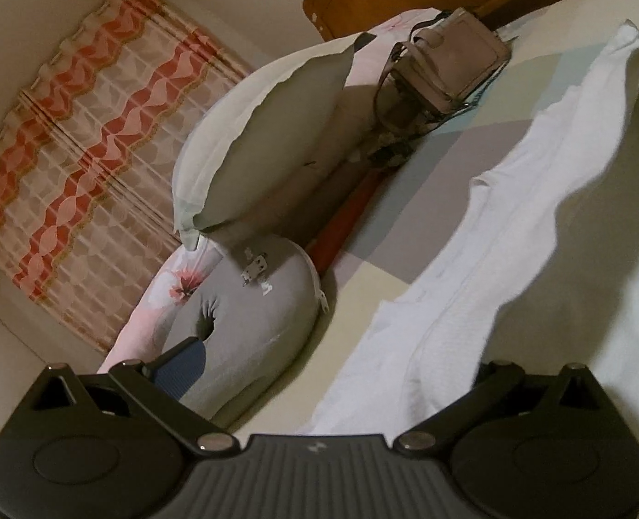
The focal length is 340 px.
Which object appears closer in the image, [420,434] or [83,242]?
[420,434]

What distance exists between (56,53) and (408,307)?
9.667ft

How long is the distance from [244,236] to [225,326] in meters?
0.205

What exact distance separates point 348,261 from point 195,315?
256 mm

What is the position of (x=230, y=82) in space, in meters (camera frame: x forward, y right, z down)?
(2.047, -0.603, -1.201)

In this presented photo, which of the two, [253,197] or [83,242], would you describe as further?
[83,242]

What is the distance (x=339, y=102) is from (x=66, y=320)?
2.483 m

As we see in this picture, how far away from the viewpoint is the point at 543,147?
9.86 inches

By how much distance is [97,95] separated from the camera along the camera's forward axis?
182.4 centimetres

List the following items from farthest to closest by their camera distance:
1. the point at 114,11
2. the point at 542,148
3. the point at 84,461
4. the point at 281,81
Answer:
the point at 114,11
the point at 281,81
the point at 542,148
the point at 84,461

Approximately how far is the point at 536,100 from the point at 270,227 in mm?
462

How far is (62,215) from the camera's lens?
188.4 centimetres

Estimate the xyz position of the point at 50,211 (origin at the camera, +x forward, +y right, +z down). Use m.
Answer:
(1.853, -1.904, -0.341)

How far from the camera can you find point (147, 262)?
2100 millimetres

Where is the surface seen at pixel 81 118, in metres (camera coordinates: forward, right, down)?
(1.820, -1.665, -0.994)

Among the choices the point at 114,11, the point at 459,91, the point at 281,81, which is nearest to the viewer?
the point at 281,81

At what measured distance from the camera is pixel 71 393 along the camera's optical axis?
6.4 centimetres

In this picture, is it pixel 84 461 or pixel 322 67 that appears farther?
pixel 322 67

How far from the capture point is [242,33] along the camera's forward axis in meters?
2.053

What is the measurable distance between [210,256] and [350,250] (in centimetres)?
26.8

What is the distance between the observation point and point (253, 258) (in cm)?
50.7

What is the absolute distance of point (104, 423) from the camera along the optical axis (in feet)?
0.187

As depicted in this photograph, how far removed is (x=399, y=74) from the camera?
0.518 meters
